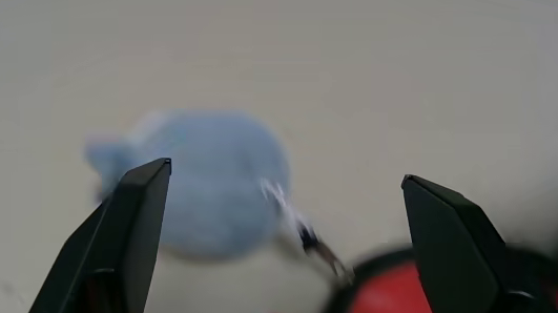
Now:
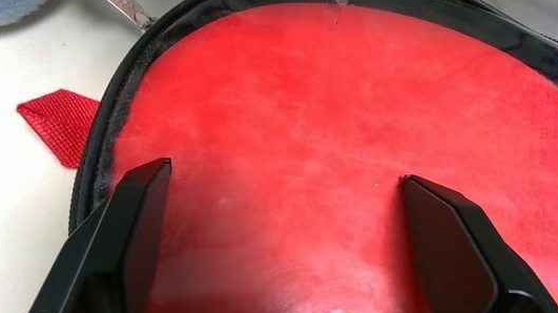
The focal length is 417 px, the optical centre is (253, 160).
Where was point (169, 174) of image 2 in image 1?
out of view
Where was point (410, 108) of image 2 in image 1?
out of view
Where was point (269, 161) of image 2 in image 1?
out of view
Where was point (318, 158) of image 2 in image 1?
out of view
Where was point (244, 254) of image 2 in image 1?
out of view
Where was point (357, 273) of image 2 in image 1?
out of view
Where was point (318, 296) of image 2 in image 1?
out of view
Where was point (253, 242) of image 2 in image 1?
out of view
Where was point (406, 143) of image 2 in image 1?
out of view
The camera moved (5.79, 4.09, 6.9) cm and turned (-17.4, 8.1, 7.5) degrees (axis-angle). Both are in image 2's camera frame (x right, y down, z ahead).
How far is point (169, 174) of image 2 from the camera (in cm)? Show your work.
In image 1: out of view, so can't triangulate
Depth by eye ~ 12.4 cm
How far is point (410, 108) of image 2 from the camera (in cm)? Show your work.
In image 1: out of view, so can't triangulate
Depth by eye ~ 14.0 cm
